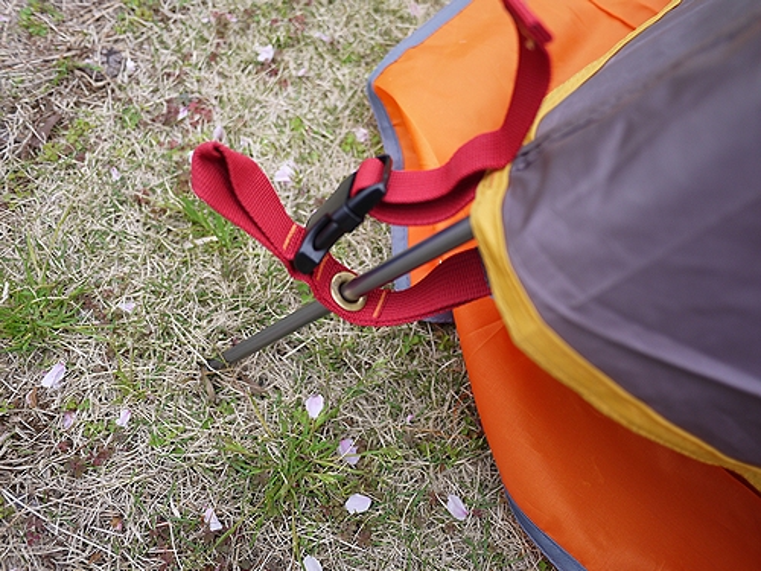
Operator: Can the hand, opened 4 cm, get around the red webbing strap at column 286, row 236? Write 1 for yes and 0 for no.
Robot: 1
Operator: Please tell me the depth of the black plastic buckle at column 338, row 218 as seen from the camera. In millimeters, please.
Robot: The estimated depth of the black plastic buckle at column 338, row 218 from the camera is 334 mm.
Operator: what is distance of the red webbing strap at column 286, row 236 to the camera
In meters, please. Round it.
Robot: The red webbing strap at column 286, row 236 appears at a camera distance of 0.36 m.
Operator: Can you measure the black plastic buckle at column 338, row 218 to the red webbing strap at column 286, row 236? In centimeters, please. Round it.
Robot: The black plastic buckle at column 338, row 218 and the red webbing strap at column 286, row 236 sit about 4 cm from each other.
